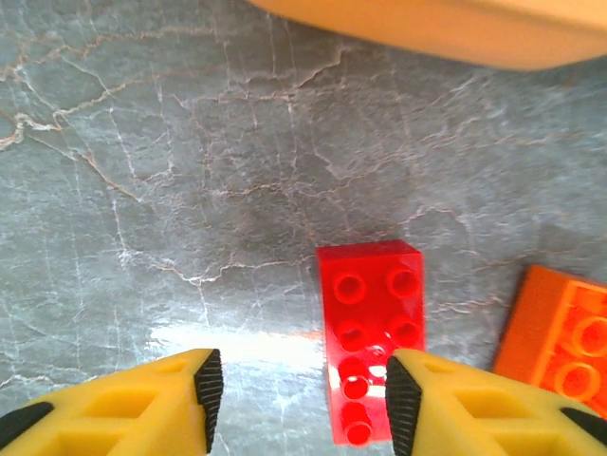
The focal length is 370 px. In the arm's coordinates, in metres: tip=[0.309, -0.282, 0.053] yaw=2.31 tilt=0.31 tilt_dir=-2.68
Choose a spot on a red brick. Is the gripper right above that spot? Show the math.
Red brick: pixel (370, 342)
Going straight down, the gripper lands at: (294, 308)
Gap right in the picture ≈ 0.023 m
Gap up in the picture ≈ -0.006 m
Picture right, in the arm's axes = (cos(yaw), sin(yaw)) = (cos(2.31), sin(2.31)) = (-0.674, 0.739)
Picture up, in the arm's axes = (-sin(yaw), cos(yaw)) = (-0.739, -0.674)
Move = gap right × picture right + gap up × picture up = 0.023 × (-0.674, 0.739) + (-0.006) × (-0.739, -0.674) = (-0.011, 0.021) m
Target = tip + move = (0.309, -0.282) + (-0.011, 0.021) = (0.298, -0.261) m
Distance to move = √((-0.011)² + 0.021²) = 0.024 m
Lined up (within 0.02 m)? 0.024 ≥ 0.02, so no
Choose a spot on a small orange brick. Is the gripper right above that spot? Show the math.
Small orange brick: pixel (564, 332)
Going straight down, the gripper lands at: (294, 308)
Gap right in the picture ≈ 0.084 m
Gap up in the picture ≈ -0.004 m
Picture right, in the arm's axes = (cos(yaw), sin(yaw)) = (cos(2.31), sin(2.31)) = (-0.674, 0.739)
Picture up, in the arm's axes = (-sin(yaw), cos(yaw)) = (-0.739, -0.674)
Move = gap right × picture right + gap up × picture up = 0.084 × (-0.674, 0.739) + (-0.004) × (-0.739, -0.674) = (-0.054, 0.065) m
Target = tip + move = (0.309, -0.282) + (-0.054, 0.065) = (0.255, -0.217) m
Distance to move = √((-0.054)² + 0.065²) = 0.085 m
Lined up (within 0.02 m)? 0.085 ≥ 0.02, so no
